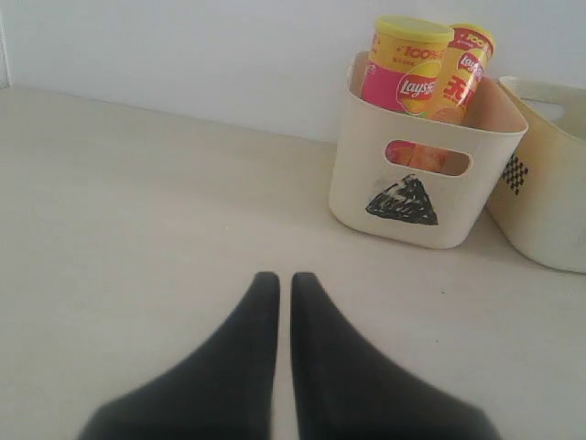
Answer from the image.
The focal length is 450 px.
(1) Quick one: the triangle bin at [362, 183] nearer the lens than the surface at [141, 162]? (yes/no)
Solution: Yes
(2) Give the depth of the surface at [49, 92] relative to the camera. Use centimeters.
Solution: 70.3 centimeters
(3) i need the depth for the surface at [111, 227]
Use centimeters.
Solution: 45.3 centimeters
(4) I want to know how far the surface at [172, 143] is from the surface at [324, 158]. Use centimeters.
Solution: 22.0 centimeters
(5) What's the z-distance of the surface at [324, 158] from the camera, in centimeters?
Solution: 66.7 centimeters
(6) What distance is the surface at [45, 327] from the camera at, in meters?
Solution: 0.340 meters
